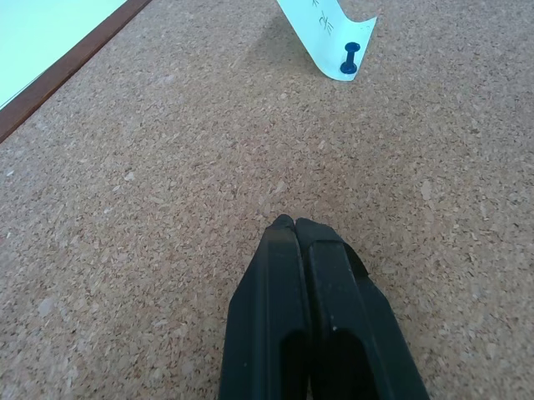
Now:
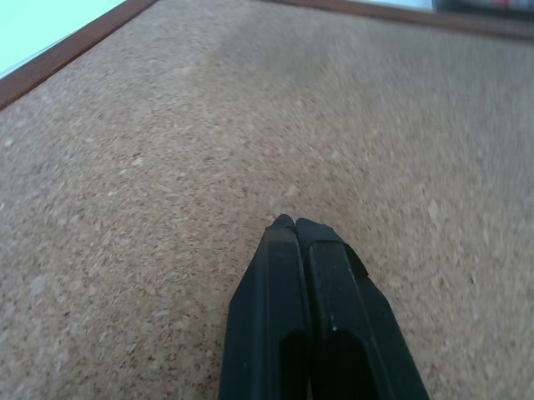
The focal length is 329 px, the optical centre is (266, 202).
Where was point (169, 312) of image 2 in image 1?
[168, 321]
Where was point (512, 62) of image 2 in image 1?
[507, 20]
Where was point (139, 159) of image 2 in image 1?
[131, 174]
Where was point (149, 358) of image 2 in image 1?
[152, 367]
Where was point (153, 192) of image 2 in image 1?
[146, 204]
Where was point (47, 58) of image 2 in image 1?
[40, 85]
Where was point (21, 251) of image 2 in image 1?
[28, 276]
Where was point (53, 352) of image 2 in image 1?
[64, 370]
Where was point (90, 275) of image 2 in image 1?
[92, 292]
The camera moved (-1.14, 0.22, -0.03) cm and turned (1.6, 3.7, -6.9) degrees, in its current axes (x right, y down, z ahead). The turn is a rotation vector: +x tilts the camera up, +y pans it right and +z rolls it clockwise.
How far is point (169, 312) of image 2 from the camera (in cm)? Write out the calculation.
Same point in image 1: (168, 321)
Lens distortion: small
Without the rotation = (168, 321) rotated by (-1.6, -3.7, 6.9) degrees = (129, 320)
Parallax in x = 129 - 169 = -40 px
Pixels from centre = 129 - 266 = -137 px
Depth = (focal length * move right - pixels from centre * move ahead) / parallax = (329 * (-1.14) - (-137) * (-0.03)) / (-40) = (-375.06 - 4.11) / (-40) = -379.17 / (-40) = 9.5 cm
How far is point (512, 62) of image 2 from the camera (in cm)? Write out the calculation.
Same point in image 1: (507, 20)
Lens distortion: too large to triangulate
Depth ~ 17.2 cm
